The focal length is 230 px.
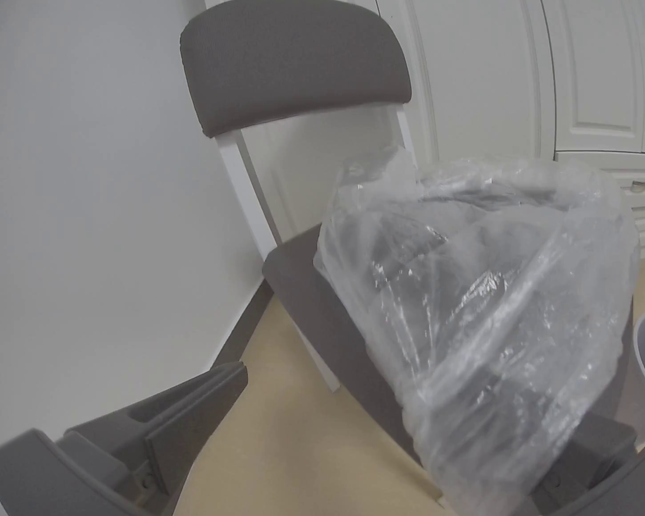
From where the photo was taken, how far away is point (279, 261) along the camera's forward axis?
285mm

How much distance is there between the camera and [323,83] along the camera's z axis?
28.9 centimetres

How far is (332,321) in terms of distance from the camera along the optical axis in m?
0.16

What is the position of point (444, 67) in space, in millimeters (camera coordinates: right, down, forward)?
(252, -413, 361)

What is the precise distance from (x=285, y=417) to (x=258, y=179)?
635 millimetres

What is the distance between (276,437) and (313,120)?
0.77 metres

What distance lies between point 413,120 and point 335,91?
0.797 feet

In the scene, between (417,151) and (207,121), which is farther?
(417,151)

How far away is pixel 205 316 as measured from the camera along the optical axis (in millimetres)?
655

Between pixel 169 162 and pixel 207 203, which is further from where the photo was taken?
pixel 207 203

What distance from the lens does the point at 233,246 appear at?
822 mm

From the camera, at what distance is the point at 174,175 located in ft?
1.93

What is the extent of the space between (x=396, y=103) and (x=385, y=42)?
0.12 metres

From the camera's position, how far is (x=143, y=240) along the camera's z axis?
0.49 meters

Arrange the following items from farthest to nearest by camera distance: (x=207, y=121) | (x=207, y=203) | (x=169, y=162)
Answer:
(x=207, y=203)
(x=169, y=162)
(x=207, y=121)

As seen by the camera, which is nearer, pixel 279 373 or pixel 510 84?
pixel 510 84

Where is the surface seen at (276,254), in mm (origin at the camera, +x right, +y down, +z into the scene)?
(-61, -4, 305)

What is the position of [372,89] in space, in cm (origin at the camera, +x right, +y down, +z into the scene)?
(8.0, -28.8, 33.0)

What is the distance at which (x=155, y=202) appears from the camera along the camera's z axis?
0.53 m

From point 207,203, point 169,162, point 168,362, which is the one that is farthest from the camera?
point 207,203

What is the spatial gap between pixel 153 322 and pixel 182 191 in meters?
0.38

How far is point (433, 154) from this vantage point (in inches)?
18.71

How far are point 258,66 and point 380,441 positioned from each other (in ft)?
2.29
